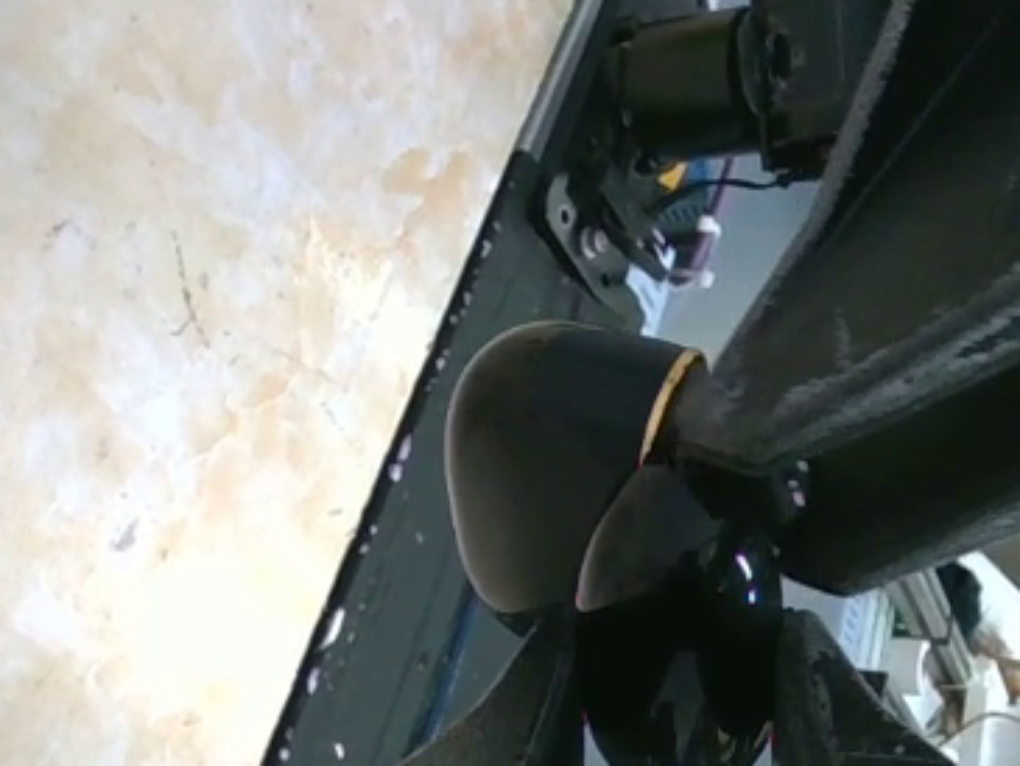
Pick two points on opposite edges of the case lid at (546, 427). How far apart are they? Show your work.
True size ≈ 3.5 cm
Edge pixels: (471, 582), (595, 329)
Size in the image = sqrt((595 - 471)^2 + (582 - 329)^2) = 282 px
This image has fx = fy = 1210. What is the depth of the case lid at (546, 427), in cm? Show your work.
Depth = focal length * true size / size in the image = 1210 * 3.5 / 282 = 15.0 cm
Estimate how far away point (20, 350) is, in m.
0.286
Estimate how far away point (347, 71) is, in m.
0.389
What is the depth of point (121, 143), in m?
0.310
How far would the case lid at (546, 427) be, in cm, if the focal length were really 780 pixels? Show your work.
Depth = focal length * true size / size in the image = 780 * 3.5 / 282 = 9.7 cm
